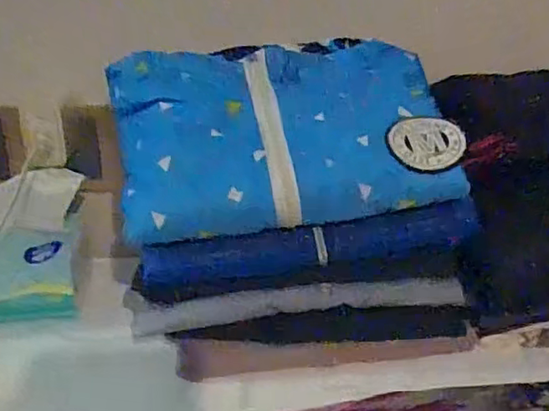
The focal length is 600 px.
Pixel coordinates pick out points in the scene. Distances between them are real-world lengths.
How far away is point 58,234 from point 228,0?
0.383 metres

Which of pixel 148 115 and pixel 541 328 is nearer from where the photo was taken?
pixel 148 115

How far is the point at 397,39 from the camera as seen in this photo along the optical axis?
821 millimetres

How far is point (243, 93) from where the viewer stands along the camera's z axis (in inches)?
18.53

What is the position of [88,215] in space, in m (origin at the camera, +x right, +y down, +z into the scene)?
(-0.170, 0.009, 0.558)

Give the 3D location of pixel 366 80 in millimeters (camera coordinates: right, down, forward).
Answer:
(73, -100, 479)

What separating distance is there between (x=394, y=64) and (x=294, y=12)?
312mm

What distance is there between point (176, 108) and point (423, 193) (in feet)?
0.635

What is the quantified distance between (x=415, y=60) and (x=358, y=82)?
83 millimetres

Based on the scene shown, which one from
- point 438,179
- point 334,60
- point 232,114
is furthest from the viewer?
point 334,60

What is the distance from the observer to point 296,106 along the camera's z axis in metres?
0.458

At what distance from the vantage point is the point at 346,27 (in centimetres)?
79.5

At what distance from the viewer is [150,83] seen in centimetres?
46.6

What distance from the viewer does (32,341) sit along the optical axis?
524 mm

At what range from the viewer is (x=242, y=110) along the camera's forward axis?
46.2 centimetres

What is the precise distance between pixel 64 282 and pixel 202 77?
0.739 ft

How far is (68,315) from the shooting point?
0.544 meters

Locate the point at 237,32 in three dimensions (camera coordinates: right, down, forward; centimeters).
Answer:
(-4.8, -22.2, 77.6)

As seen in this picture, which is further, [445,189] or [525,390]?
[525,390]

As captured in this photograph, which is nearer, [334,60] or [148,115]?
[148,115]

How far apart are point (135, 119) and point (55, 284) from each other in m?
0.188

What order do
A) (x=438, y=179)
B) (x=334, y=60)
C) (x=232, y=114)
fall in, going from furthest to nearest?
1. (x=334, y=60)
2. (x=232, y=114)
3. (x=438, y=179)

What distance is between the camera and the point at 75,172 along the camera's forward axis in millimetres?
551
